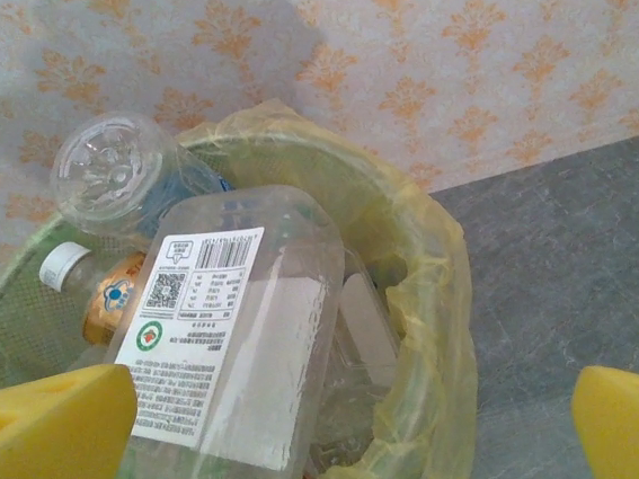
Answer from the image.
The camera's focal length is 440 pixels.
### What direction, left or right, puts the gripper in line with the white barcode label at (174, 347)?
left

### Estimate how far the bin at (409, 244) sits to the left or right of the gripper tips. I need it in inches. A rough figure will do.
1 to the right

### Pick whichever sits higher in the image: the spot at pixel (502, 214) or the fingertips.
the spot at pixel (502, 214)

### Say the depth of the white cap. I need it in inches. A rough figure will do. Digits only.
11

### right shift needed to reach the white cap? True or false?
false

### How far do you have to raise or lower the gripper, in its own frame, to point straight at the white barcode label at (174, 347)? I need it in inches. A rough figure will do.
2 down

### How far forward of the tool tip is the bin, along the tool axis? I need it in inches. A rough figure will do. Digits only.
5

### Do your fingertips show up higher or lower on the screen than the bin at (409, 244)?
lower

